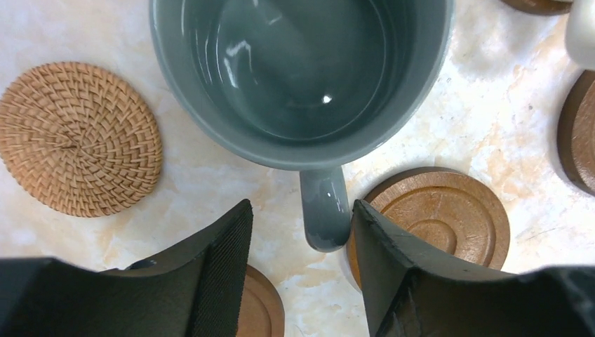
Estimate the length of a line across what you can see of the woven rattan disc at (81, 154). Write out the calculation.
Real span ≈ 9.7 cm
Opposite edges: (81, 62), (81, 216)
Span in the image = 216 − 62 = 154 px
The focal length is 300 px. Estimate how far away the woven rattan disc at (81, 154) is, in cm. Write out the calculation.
Depth = focal length × real span ÷ span in the image = 300 × 9.7 ÷ 154 = 18.9 cm
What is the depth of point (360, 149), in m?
0.096
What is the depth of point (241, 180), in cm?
20.0
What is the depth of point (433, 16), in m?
0.091
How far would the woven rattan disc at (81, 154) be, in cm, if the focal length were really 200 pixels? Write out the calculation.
Depth = focal length × real span ÷ span in the image = 200 × 9.7 ÷ 154 = 12.6 cm
